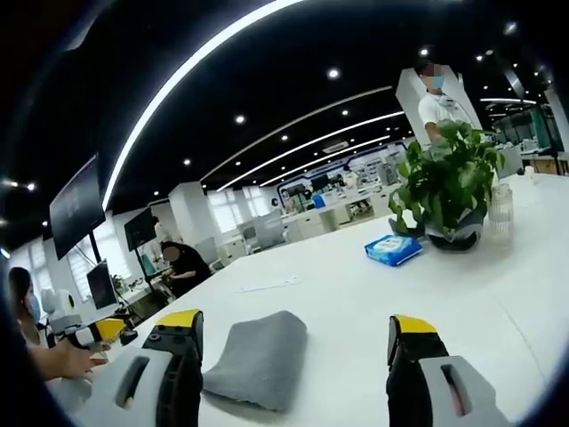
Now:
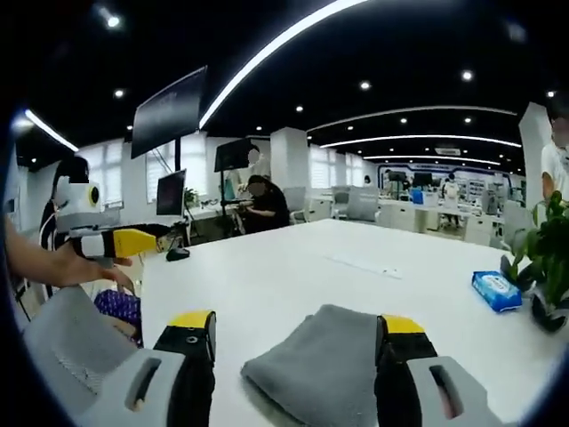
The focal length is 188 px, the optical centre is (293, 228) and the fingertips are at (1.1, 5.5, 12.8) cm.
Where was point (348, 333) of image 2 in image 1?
[253, 336]
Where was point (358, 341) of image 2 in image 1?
[260, 338]
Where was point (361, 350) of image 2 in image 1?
[264, 343]
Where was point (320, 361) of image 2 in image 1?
[239, 360]
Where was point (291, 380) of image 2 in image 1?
[224, 376]
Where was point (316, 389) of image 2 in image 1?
[240, 375]
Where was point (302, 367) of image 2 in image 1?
[229, 367]
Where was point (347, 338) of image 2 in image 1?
[252, 340]
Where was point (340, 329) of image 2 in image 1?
[247, 336]
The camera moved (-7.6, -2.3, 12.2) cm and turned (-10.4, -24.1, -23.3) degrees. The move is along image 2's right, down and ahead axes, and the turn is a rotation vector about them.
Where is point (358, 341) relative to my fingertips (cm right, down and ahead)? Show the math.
In image 1: (260, 338)
Lens distortion: too large to triangulate
Estimated depth ≈ 19.8 cm
Right of the camera ≈ 8.3 cm
Down from the camera ≈ 14.4 cm
From the fingertips = (right, down, depth) - fingertips = (8.3, 14.4, 19.8) - (1.1, 5.5, 12.8) = (7.2, 8.9, 7.0) cm
Between the fingers? no
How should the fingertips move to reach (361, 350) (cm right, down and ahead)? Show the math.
In image 1: (264, 343)
Lens distortion: too large to triangulate
Estimated depth ≈ 18.5 cm
Right of the camera ≈ 8.3 cm
Down from the camera ≈ 15.0 cm
From the fingertips = (right, down, depth) - fingertips = (8.3, 15.0, 18.5) - (1.1, 5.5, 12.8) = (7.2, 9.5, 5.7) cm
Between the fingers? no
